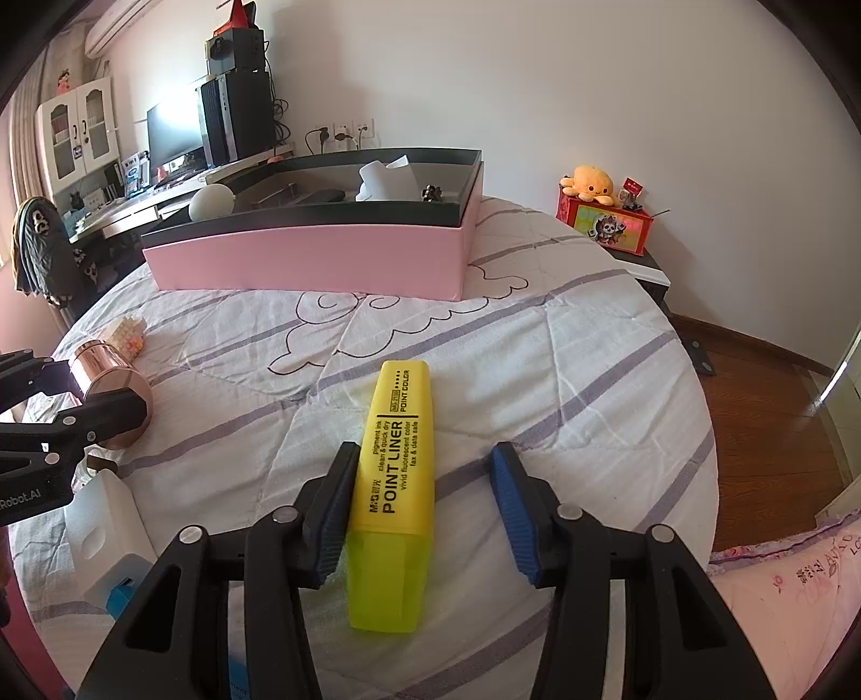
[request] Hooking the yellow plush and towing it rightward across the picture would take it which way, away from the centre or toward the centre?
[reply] away from the centre
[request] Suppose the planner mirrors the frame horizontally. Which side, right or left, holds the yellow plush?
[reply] left
